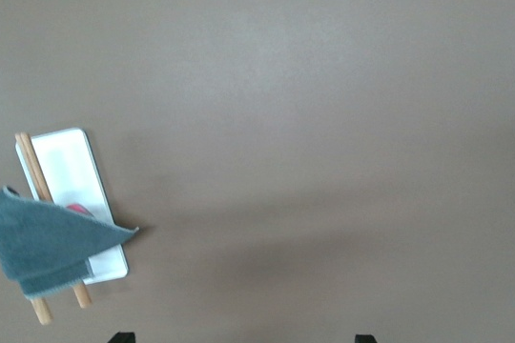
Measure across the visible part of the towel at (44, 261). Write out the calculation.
True span ~ 12.2 cm
Edges: (33, 298), (61, 207)
Apparent span = sqrt((61 - 33)**2 + (298 - 207)**2) = 95 px
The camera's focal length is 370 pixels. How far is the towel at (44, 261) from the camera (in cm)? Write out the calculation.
Depth = focal length * true span / apparent span = 370 * 12.2 / 95 = 47.5 cm
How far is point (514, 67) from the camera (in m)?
0.52
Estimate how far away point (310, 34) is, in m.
0.52
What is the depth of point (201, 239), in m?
0.58
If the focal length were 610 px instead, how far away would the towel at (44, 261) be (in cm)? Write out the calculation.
Depth = focal length * true span / apparent span = 610 * 12.2 / 95 = 78.3 cm
